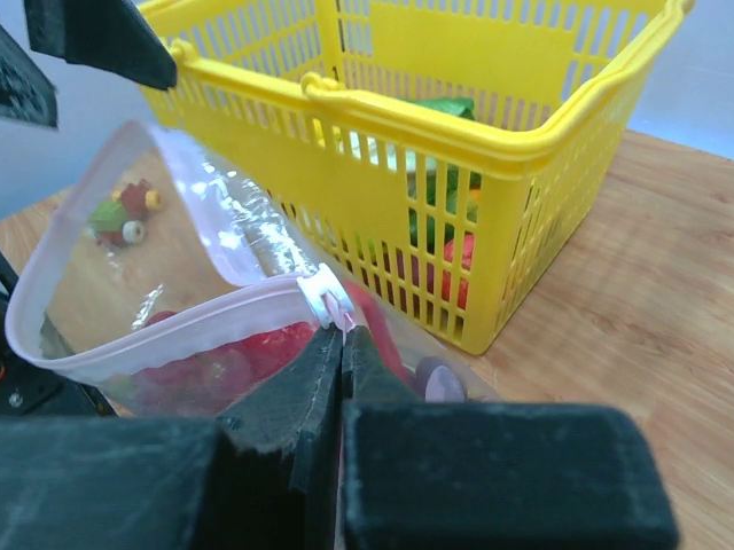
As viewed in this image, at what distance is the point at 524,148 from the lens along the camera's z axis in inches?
9.45

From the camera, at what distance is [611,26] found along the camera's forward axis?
44.5cm

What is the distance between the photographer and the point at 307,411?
0.082 meters

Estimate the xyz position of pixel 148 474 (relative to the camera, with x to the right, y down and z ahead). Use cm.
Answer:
(-1.4, 1.3, 3.1)

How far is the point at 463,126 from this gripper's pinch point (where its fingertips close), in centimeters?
15.2

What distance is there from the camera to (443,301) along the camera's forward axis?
1.306 ft

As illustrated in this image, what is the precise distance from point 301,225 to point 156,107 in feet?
0.622

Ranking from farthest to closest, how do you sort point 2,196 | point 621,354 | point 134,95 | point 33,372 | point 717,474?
point 134,95 → point 2,196 → point 33,372 → point 621,354 → point 717,474

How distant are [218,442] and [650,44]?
14.47 inches

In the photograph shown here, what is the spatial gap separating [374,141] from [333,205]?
3.38 inches

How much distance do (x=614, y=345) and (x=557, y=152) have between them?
0.250 meters

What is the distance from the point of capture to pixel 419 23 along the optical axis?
1.840 feet

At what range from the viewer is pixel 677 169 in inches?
23.89

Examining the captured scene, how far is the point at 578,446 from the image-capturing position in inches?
1.27

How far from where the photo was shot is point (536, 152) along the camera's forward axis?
24.2 centimetres

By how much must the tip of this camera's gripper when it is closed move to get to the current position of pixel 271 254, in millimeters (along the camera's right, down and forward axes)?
(-25, -24, 11)

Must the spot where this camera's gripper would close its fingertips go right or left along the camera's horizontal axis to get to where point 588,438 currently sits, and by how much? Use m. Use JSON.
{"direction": "right", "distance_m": 0.021}

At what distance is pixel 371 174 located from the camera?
0.342 m

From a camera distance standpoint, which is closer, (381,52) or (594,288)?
(594,288)

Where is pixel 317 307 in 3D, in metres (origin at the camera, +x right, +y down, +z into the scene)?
(-0.014, 0.009, 0.138)

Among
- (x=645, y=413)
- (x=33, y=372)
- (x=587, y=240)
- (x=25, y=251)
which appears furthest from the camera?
(x=25, y=251)

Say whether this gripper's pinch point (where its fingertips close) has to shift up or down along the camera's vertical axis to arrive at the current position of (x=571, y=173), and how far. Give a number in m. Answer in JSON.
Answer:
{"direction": "up", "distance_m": 0.092}

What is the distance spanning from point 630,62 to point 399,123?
0.145 meters

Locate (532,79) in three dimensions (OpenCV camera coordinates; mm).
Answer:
(175, -207, 518)

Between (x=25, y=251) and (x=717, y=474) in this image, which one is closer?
(x=717, y=474)

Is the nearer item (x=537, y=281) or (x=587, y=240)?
(x=537, y=281)

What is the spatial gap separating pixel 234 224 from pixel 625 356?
384 millimetres
